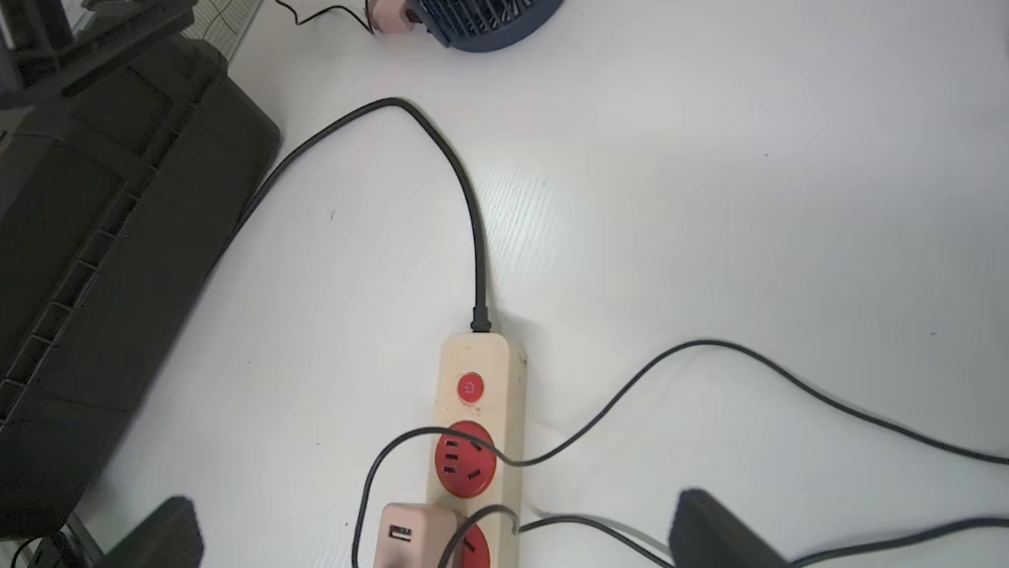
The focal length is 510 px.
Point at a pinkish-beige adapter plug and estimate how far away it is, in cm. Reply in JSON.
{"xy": [415, 528], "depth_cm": 24.1}
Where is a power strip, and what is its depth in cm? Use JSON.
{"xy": [480, 364], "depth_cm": 30.7}
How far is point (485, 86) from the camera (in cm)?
42.8
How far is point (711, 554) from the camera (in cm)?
8.4
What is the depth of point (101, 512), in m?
0.454
